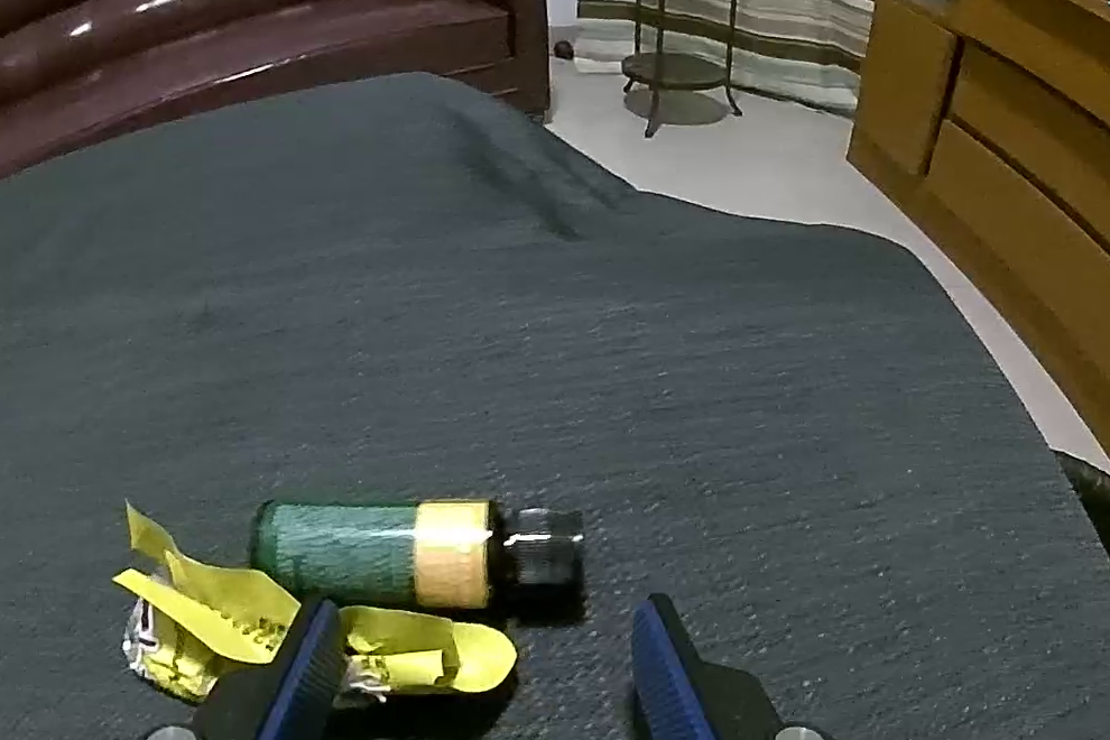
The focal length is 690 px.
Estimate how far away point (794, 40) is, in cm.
157.4
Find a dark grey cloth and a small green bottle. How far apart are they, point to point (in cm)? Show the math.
Dark grey cloth: at (373, 290), depth ≈ 22.6 cm
Small green bottle: at (417, 554), depth ≈ 13.8 cm
Gap across the image ≈ 7.7 cm
Depth gap = 22.6 - 13.8 = 8.8 cm
Straight-line distance = √(gap across the image² + depth gap²) = √(7.7² + 8.8²) = 11.7 cm
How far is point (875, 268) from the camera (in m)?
0.225
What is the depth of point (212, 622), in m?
0.128
